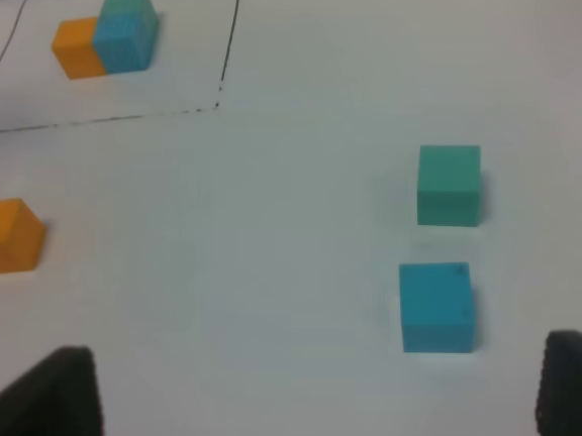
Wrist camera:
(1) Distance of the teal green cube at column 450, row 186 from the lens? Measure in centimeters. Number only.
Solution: 39.3
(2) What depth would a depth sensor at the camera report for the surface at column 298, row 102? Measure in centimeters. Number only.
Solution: 52.4
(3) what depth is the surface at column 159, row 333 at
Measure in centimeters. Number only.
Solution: 40.7
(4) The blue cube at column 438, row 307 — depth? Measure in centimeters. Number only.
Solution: 35.0
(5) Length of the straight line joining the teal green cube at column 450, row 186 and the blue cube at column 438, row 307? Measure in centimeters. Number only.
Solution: 8.5
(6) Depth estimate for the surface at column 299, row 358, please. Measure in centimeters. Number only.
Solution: 38.1
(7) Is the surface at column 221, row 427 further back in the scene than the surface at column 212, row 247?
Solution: No
